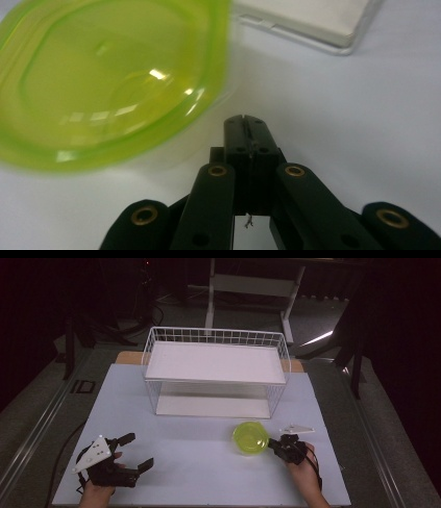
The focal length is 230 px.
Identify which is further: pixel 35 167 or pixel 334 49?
pixel 334 49

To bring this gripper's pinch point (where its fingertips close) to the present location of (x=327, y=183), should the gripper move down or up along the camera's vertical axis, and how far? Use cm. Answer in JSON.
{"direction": "down", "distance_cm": 2.4}

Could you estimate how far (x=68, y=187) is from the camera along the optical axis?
0.423 feet

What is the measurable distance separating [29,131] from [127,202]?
3.13 inches

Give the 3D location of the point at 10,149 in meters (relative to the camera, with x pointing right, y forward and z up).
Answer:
(-0.123, 0.132, -0.015)

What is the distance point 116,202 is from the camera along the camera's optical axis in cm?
12.2

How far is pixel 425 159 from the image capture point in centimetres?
11.4

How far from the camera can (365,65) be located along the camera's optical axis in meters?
0.14

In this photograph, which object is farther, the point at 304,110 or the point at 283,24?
the point at 283,24

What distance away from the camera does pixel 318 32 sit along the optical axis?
14.6 cm

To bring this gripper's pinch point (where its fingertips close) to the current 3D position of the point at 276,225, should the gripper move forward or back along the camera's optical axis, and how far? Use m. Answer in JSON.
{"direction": "back", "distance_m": 0.039}

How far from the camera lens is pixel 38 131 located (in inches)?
5.43

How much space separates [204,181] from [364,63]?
0.13 metres

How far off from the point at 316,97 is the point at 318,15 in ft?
0.18

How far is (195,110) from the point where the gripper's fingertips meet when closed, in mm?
31

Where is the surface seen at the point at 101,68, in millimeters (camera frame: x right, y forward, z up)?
(-86, 163, 40)

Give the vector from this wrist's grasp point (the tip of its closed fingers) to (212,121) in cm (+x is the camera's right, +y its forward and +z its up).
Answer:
(-1.3, 2.5, 0.9)

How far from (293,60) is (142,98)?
100 millimetres

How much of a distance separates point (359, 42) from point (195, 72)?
0.365 feet

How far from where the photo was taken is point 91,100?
0.484ft

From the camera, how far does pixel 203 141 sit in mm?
132

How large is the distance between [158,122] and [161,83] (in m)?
0.03

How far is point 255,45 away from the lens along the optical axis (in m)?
0.16

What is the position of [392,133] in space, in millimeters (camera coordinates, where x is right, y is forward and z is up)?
(94, 122, -5)

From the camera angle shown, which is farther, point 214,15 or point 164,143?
point 214,15
